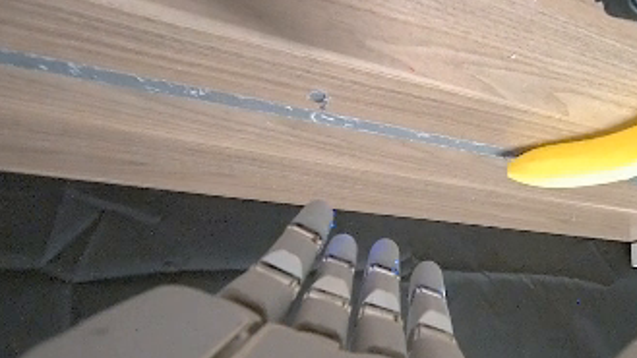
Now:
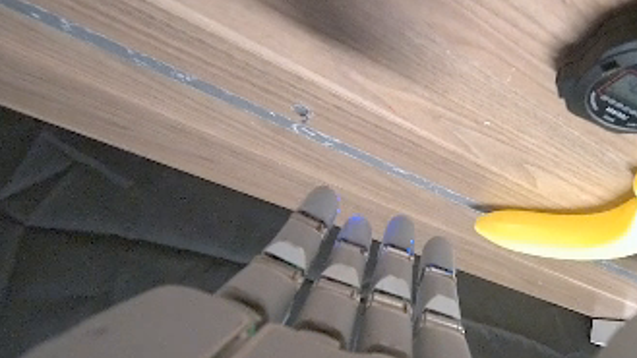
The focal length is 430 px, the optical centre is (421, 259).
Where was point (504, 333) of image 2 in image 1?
[544, 277]
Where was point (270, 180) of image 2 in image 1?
[292, 181]
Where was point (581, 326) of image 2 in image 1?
[621, 253]
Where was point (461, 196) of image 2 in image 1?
[488, 145]
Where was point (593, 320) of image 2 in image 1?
[631, 244]
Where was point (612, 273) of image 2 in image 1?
out of view
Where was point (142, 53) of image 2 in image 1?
[153, 78]
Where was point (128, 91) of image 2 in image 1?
[143, 124]
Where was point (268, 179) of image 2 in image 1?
[290, 180]
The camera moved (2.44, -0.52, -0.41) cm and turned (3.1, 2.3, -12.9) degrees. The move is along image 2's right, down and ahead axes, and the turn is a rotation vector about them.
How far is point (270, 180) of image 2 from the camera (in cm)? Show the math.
Same point in image 1: (292, 181)
Lens distortion: small, but non-square pixels can throw off triangulation
Depth ≈ 46.4 cm
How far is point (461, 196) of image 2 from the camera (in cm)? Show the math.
Same point in image 1: (488, 145)
Lens distortion: small, but non-square pixels can throw off triangulation
Depth ≈ 38.5 cm
